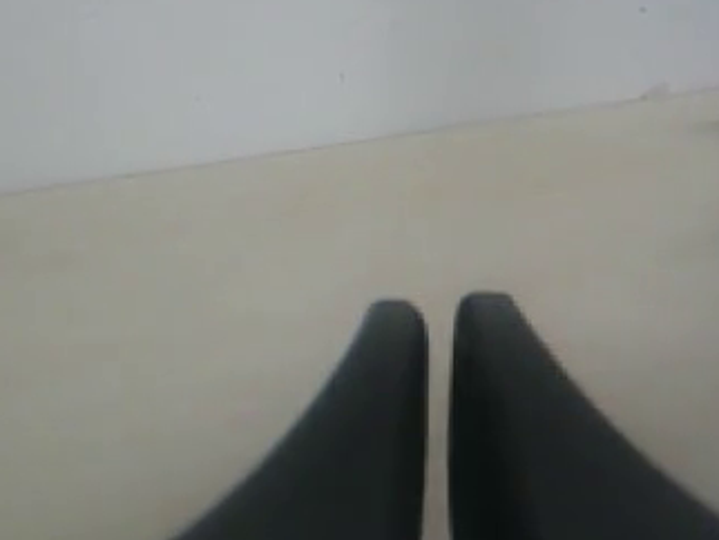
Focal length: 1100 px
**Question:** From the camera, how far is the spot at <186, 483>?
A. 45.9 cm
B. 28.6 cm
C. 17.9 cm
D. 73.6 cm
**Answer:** A

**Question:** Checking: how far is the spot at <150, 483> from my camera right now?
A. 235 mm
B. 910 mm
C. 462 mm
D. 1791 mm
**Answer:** C

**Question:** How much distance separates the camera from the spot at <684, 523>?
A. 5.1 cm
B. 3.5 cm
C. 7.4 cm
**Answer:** C

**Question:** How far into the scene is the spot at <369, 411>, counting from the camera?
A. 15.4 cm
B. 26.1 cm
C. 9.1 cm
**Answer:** C

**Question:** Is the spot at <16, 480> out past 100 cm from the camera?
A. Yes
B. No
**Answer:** B

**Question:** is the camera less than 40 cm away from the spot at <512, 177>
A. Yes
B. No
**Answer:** B

